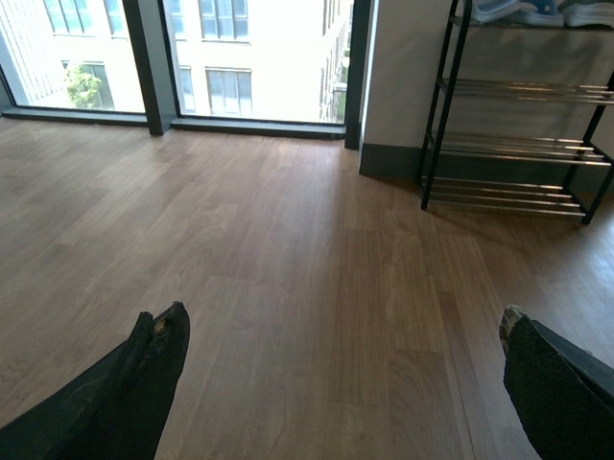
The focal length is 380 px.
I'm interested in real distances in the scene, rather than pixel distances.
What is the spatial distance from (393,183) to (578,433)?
1.192 m

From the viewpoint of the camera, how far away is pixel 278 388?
24.63 inches

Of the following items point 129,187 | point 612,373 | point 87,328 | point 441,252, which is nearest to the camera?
point 612,373

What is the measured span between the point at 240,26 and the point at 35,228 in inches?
38.57

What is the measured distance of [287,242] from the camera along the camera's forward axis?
0.960 m

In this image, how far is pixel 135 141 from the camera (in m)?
1.516

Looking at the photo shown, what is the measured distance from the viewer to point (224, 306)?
774mm

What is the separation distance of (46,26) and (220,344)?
5.237 feet

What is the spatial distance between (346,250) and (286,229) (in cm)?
17.9

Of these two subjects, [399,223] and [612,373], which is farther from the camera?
[399,223]

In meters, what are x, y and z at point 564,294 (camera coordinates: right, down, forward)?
(0.550, 0.127, 0.808)

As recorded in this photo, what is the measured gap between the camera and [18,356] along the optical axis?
67.0cm

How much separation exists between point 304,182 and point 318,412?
0.779 m

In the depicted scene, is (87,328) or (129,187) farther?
(129,187)

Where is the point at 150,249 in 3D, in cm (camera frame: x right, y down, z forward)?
(-38.3, 3.6, 93.4)

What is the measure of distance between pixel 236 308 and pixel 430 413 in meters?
0.399

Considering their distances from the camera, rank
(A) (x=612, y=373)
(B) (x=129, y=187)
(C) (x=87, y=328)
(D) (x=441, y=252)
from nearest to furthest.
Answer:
(A) (x=612, y=373) < (C) (x=87, y=328) < (D) (x=441, y=252) < (B) (x=129, y=187)

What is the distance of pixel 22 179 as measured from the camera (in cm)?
124.5

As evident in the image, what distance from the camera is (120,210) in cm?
108.9

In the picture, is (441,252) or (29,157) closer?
(441,252)

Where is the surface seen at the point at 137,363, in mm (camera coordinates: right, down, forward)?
(-34, 26, 76)

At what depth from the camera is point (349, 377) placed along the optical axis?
645 millimetres

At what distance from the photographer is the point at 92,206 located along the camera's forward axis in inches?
43.64
